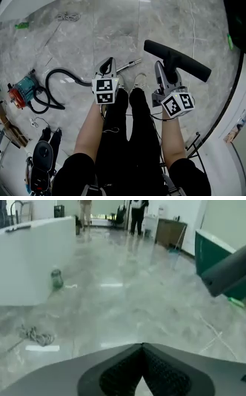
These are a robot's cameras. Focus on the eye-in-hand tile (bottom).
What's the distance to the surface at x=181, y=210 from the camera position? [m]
about 2.527 m
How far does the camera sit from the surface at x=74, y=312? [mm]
about 892 mm
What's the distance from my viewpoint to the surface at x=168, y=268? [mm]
about 1713 mm
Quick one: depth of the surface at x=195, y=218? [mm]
about 2084 mm
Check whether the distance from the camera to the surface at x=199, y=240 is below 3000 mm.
yes
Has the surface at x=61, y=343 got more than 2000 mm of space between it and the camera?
no
